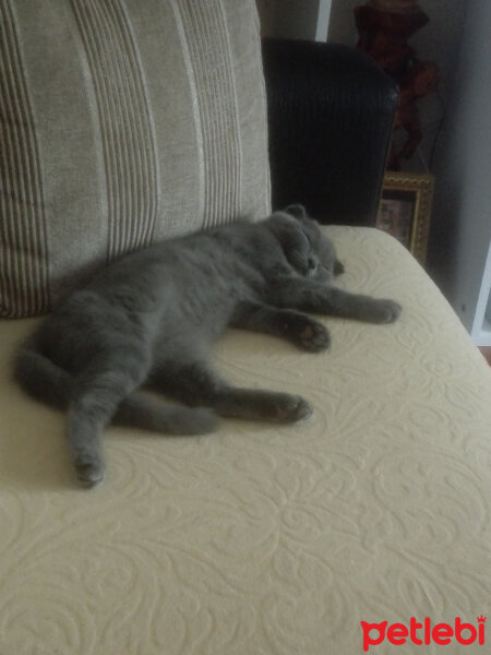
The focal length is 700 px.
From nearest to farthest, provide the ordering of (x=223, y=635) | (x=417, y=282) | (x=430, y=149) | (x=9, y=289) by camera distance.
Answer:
(x=223, y=635)
(x=9, y=289)
(x=417, y=282)
(x=430, y=149)

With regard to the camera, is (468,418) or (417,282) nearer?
(468,418)

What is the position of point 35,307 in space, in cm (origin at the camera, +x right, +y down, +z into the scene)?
(-33, -3, 108)

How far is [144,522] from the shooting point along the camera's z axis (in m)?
0.73

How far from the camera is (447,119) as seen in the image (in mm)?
1998

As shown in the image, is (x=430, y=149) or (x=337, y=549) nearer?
(x=337, y=549)

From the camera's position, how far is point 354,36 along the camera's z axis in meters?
2.00

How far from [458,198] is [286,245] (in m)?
0.78

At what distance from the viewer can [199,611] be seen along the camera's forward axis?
640 mm

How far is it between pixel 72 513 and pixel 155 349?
324mm

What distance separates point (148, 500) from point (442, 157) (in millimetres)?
1583

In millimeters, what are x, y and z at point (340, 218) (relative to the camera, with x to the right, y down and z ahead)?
(216, -246, 1572)

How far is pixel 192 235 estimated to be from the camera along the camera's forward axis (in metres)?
1.20

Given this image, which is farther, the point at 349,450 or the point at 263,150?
the point at 263,150

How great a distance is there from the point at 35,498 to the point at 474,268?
52.2 inches

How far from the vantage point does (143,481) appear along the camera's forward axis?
79 cm

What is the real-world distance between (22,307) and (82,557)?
0.50 metres

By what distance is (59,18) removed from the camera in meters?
0.98

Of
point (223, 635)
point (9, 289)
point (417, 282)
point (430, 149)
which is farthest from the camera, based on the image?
point (430, 149)

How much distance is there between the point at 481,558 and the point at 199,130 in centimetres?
77

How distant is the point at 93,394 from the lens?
0.88m

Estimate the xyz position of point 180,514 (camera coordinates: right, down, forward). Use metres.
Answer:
(-0.07, 0.20, 0.75)

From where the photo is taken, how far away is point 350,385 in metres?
0.98
